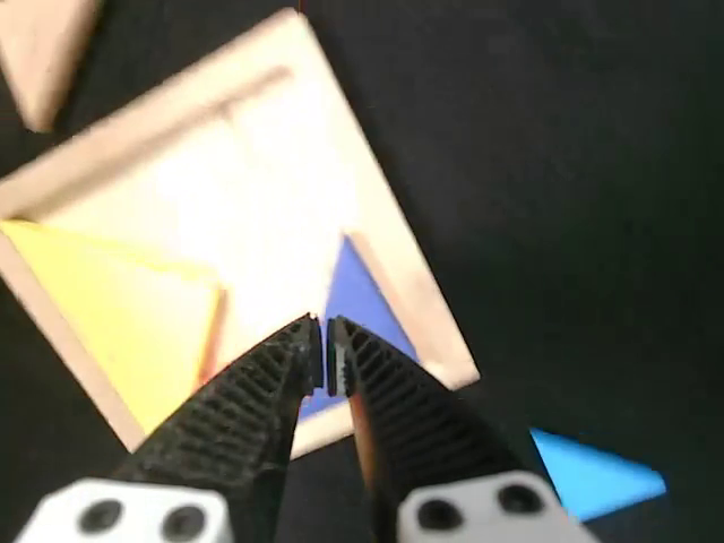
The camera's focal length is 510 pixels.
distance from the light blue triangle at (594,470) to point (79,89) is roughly 21 centimeters
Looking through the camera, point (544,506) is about 8 centimeters away.
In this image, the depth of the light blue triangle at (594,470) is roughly 18 centimeters.
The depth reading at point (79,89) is 16 centimeters.
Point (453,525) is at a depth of 7 centimeters.
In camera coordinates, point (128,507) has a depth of 7 centimeters.
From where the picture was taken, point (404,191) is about 16 centimeters away.
